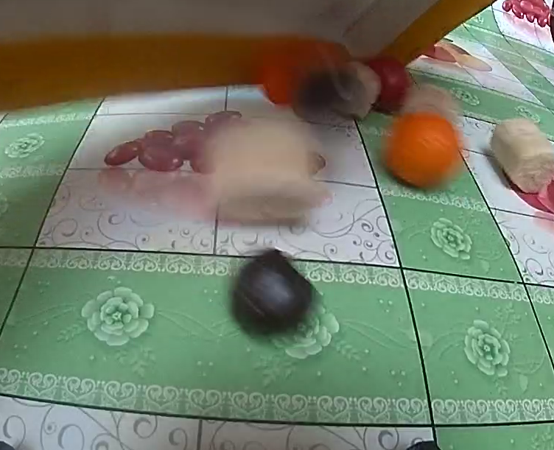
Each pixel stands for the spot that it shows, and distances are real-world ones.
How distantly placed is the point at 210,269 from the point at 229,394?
0.151 ft

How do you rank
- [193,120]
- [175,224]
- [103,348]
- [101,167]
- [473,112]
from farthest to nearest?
1. [473,112]
2. [193,120]
3. [101,167]
4. [175,224]
5. [103,348]

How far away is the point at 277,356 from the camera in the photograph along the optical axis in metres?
0.127

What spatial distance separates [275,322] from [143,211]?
0.072 meters

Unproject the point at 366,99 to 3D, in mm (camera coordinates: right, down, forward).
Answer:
(48, -67, 229)

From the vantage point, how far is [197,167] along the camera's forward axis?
18.9 centimetres

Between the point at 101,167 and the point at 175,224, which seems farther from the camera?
the point at 101,167

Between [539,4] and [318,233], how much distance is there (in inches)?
21.87

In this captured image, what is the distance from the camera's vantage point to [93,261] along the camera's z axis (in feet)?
0.478

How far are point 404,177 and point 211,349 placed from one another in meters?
0.115

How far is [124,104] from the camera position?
0.228 meters

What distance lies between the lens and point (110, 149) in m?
0.195

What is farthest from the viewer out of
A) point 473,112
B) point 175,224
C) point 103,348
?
point 473,112

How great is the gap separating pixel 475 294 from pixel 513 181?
3.25 inches

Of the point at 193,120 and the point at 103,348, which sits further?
the point at 193,120

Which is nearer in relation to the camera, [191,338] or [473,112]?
[191,338]

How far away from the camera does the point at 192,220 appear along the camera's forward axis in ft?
0.541

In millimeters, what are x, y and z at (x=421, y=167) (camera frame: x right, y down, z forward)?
(60, -25, 182)

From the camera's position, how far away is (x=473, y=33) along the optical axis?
45.0 centimetres

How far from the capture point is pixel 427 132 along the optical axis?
0.599ft

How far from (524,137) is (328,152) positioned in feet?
0.334

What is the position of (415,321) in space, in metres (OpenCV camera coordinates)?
(0.047, 0.030, 0.143)

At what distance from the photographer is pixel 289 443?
0.107 meters
